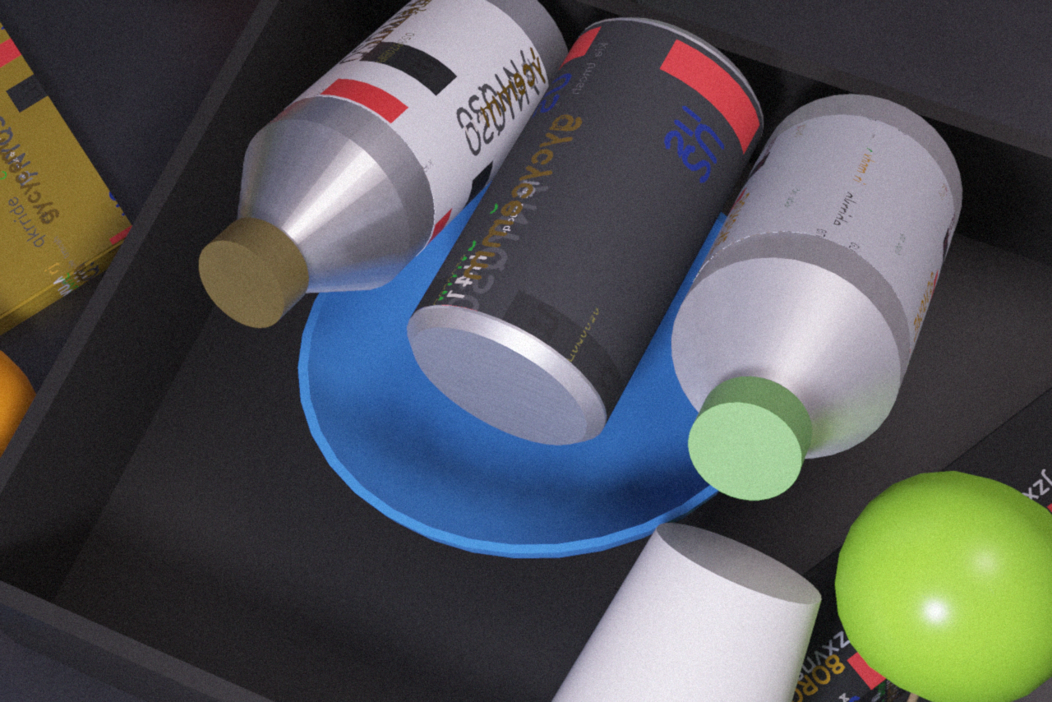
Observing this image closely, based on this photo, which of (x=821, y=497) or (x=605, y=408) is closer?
(x=605, y=408)

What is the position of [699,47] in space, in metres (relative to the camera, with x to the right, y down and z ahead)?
(0.053, -0.092, 0.687)

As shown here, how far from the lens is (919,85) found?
2.614 feet

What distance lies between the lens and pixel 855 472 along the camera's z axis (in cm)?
73.9

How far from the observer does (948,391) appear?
74.7 cm

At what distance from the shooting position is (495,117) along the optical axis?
0.706 m

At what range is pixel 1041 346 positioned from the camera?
749 mm

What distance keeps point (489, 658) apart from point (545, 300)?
142 millimetres

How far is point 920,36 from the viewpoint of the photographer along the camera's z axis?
80.5 centimetres

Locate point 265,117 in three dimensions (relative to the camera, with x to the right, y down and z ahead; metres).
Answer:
(-0.089, -0.080, 0.777)

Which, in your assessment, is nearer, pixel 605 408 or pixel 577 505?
pixel 605 408

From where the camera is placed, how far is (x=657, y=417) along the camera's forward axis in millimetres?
721

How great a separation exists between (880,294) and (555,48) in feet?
0.565

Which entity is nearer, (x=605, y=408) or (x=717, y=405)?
(x=717, y=405)

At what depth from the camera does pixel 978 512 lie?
62.0 centimetres

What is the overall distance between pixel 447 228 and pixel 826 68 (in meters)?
0.135

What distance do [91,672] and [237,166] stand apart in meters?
0.176
